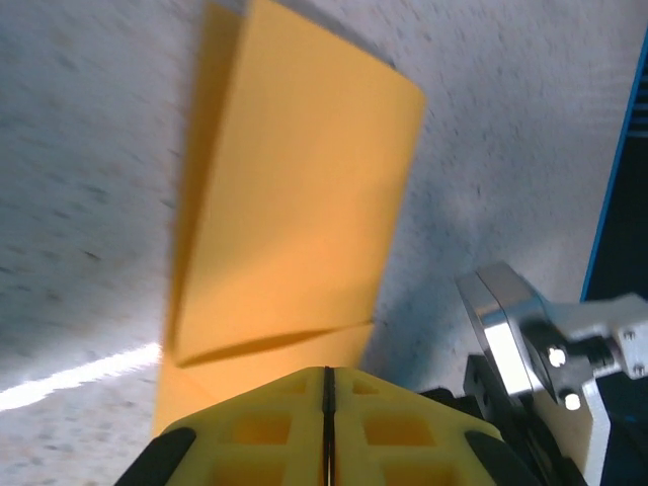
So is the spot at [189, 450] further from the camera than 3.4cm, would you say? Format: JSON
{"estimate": true}
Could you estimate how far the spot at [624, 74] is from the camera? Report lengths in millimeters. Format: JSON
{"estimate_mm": 439}
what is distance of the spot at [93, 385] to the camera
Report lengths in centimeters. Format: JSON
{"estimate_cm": 10.3}
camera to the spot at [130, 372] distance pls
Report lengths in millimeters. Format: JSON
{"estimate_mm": 110}
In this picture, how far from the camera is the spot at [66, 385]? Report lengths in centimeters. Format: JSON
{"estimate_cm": 9.9}
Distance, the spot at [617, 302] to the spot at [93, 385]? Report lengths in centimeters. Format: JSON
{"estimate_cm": 16.6}
